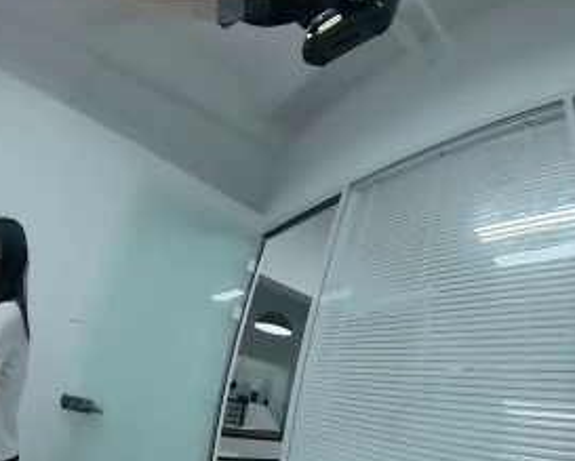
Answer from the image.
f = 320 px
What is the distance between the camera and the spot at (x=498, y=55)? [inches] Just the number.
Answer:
52.2
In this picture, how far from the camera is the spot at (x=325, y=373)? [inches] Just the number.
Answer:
46.0
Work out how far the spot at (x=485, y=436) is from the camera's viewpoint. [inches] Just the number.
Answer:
21.1
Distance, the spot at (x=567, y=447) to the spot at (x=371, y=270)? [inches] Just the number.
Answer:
37.5
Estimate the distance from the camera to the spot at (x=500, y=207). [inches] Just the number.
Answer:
34.6
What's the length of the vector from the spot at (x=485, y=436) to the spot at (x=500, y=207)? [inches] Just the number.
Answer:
28.1
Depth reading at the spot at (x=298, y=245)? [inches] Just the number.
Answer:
97.2
